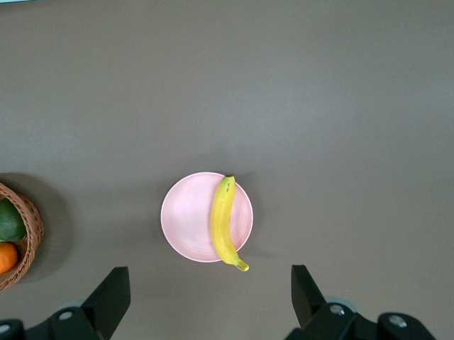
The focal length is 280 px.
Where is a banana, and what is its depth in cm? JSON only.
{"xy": [223, 202], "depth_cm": 55.8}
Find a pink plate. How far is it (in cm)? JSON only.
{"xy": [186, 205], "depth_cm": 59.9}
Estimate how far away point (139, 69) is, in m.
0.580
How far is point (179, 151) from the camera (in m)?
0.596
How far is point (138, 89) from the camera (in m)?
0.584
